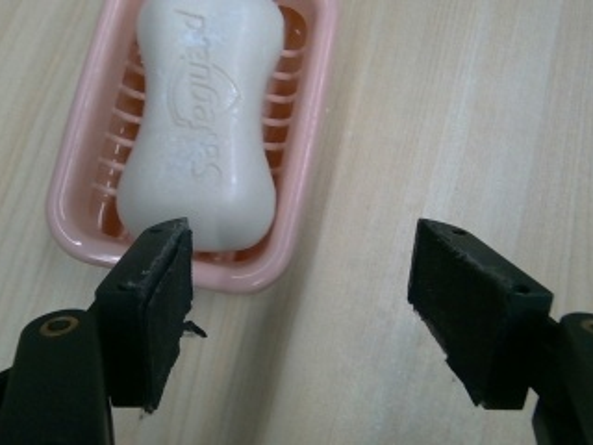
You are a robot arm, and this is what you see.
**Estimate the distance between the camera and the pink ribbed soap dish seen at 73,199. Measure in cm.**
13.2cm

